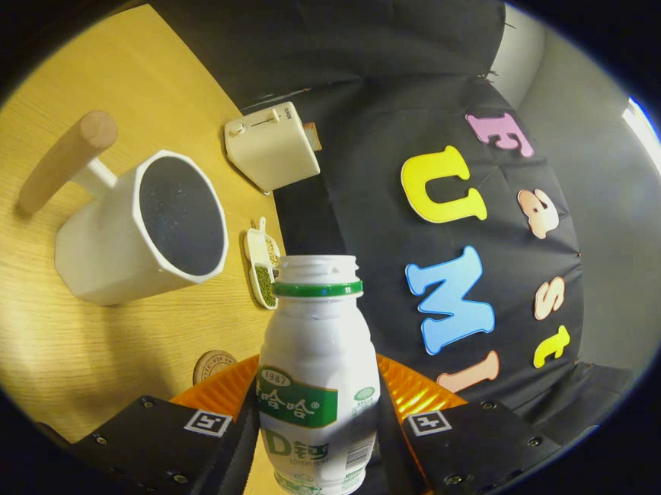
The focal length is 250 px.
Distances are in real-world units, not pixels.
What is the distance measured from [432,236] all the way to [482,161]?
0.394 m

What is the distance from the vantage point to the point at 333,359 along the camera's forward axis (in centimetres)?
8.5

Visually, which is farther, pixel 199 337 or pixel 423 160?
pixel 423 160

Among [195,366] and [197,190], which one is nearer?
[197,190]

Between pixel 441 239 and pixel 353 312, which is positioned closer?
pixel 353 312

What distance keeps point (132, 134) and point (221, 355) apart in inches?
10.67

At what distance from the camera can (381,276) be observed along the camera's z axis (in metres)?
0.708

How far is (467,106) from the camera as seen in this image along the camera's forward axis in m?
0.753

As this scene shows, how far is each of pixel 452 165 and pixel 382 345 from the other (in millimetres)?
704

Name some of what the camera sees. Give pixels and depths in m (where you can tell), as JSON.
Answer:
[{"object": "white cup", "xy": [141, 230], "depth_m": 0.074}, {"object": "wooden table", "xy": [57, 340]}, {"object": "cream-coloured toaster-like box", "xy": [272, 146], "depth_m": 0.427}, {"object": "white bottle", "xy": [317, 379], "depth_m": 0.081}, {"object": "round brown coaster", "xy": [213, 366], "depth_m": 0.188}]

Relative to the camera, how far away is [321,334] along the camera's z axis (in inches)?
3.45

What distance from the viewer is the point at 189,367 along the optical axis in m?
0.162

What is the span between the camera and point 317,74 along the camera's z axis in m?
0.706

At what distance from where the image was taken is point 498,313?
651 mm

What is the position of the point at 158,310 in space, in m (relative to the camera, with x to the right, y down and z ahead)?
(-0.134, 0.055, 0.155)

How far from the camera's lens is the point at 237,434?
59mm

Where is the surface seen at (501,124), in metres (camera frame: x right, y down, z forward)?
(0.715, -0.598, 0.730)
